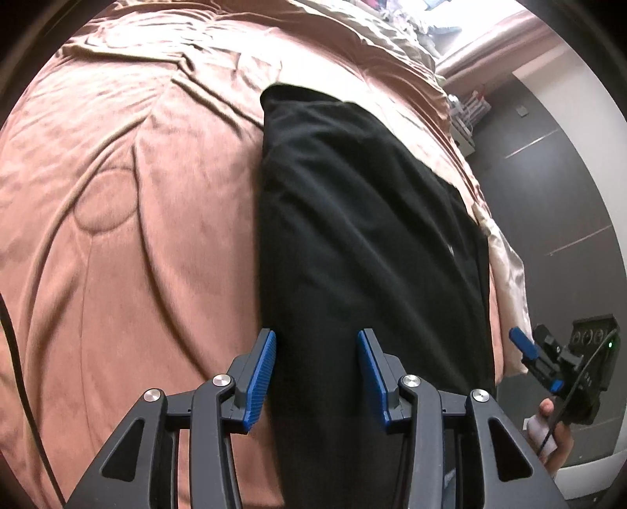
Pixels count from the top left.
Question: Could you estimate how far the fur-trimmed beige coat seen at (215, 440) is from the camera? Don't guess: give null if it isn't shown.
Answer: null

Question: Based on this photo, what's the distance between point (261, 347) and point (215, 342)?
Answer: 4.3 centimetres

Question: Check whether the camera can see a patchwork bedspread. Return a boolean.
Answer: false

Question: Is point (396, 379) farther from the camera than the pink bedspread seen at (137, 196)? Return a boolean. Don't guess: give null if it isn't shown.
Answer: false

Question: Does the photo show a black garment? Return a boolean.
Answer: true

